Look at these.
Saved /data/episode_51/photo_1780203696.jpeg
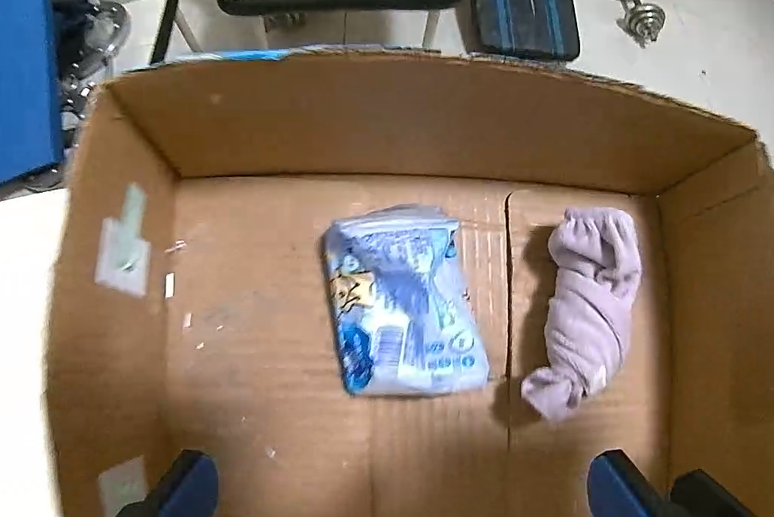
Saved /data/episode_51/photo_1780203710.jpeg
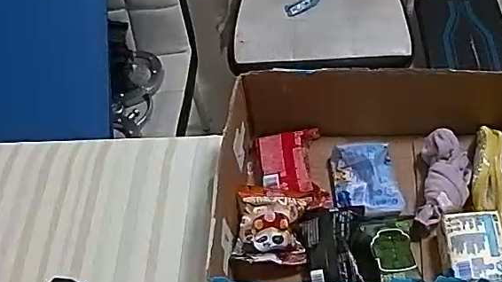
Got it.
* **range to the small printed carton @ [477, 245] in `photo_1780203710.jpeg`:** 49.7 centimetres.
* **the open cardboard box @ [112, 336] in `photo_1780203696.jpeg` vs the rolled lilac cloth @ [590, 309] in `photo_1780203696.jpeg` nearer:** The open cardboard box.
